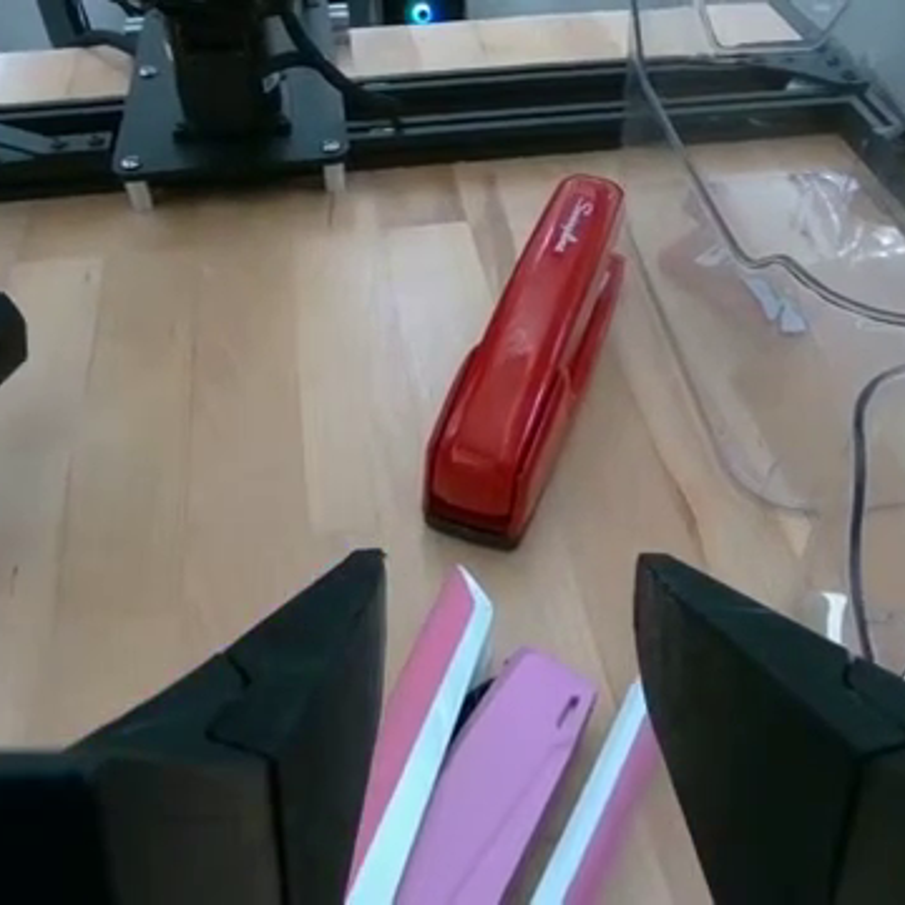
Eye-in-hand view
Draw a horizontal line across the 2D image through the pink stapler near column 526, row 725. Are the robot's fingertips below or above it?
above
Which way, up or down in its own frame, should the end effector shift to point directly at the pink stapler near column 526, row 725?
down
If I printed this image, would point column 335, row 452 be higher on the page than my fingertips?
yes
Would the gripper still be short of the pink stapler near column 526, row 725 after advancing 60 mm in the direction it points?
yes
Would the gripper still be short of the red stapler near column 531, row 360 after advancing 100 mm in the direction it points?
yes
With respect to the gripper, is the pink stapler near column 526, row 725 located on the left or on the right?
right
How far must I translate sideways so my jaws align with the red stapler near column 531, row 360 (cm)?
2.2 cm right
